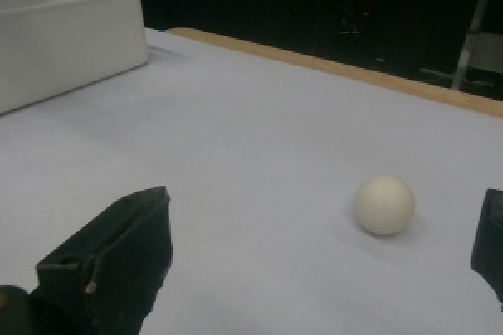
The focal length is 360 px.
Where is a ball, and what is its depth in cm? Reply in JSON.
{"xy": [384, 204], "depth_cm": 22.7}
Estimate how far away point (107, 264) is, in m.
0.064
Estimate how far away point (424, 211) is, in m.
0.269
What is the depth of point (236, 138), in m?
0.348
